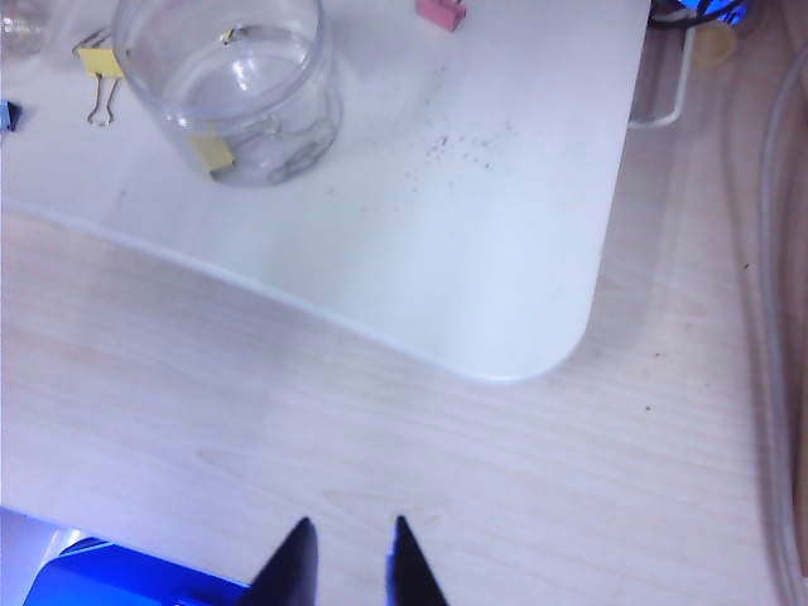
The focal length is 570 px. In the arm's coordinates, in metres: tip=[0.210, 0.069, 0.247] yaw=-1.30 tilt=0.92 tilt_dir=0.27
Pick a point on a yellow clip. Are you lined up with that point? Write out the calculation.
Yellow clip: at (99, 62)
Going straight down, the gripper lands at: (398, 525)
Gap right in the image ≈ -0.175 m
Gap up in the image ≈ 0.243 m
Image right, in the arm's axes = (cos(yaw), sin(yaw)) = (cos(-1.30), sin(-1.30)) = (0.267, -0.964)
Image up, in the arm's axes = (-sin(yaw), cos(yaw)) = (0.964, 0.267)
Move = gap right · image right + gap up · image up = -0.175 · (0.267, -0.964) + 0.243 · (0.964, 0.267) = (0.188, 0.234) m
Goal = tip + move = (0.210, 0.069) + (0.188, 0.234) = (0.398, 0.303) m
Distance to move = √(0.188² + 0.234²) = 0.300 m
Lined up (within 0.02 m)? 0.300 ≥ 0.02, so no
